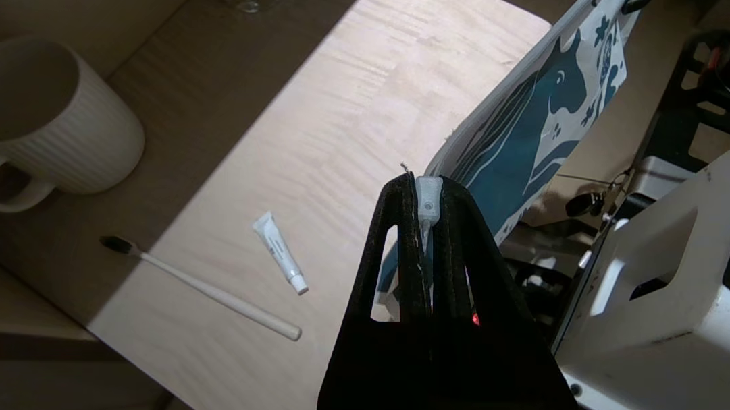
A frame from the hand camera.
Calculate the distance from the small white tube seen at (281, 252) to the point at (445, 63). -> 23.9 cm.
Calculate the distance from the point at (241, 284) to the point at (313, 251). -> 6.2 cm.
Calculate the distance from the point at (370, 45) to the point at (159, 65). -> 20.7 cm.
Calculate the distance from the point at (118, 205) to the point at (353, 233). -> 20.4 cm.
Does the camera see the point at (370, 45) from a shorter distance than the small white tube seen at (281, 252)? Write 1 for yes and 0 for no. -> 0
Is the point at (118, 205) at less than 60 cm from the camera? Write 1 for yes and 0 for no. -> 1
